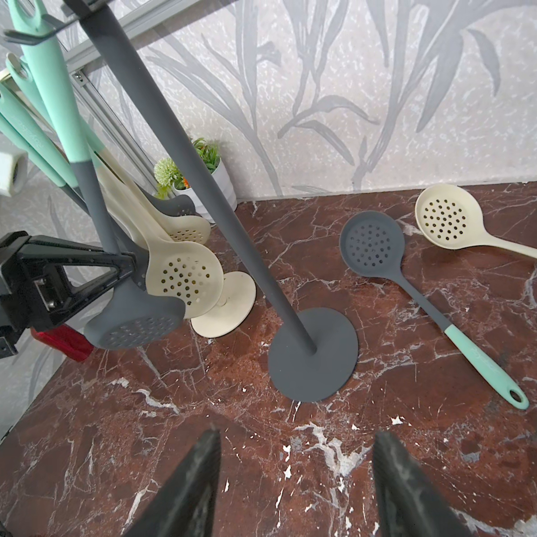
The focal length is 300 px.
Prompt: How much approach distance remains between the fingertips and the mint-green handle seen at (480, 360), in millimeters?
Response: 206 millimetres

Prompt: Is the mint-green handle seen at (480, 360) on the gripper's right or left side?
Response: right

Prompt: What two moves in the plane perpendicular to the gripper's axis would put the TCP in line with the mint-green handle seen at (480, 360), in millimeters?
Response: 213 millimetres right / 154 millimetres down

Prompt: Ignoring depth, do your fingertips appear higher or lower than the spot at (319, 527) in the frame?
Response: higher

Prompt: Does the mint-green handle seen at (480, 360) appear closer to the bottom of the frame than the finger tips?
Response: no

